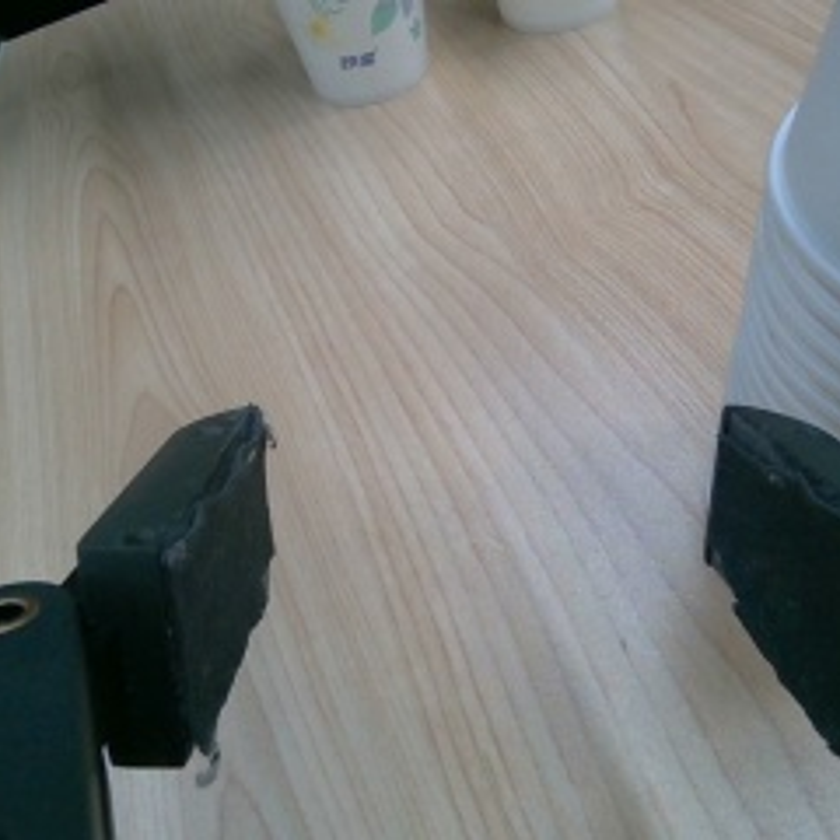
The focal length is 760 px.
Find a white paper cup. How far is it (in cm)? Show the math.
Pixel: (355, 36)
Edges: (299, 52), (425, 52)
Size in pixels = 425 - 299 = 126 px
Physical size: about 5.3 cm
Depth = focal length * physical size / size in pixels = 760 * 5.3 / 126 = 32.0 cm
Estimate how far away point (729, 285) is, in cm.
22.9
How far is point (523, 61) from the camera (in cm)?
32.2
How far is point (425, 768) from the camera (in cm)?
16.6
